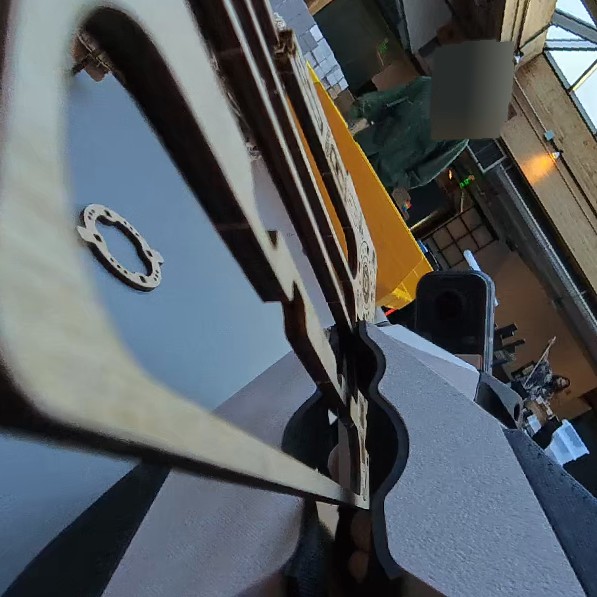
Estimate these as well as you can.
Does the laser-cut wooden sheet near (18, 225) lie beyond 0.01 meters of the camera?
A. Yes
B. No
A
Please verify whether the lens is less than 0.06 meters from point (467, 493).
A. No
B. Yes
A
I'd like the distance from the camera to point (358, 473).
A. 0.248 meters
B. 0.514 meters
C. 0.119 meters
C
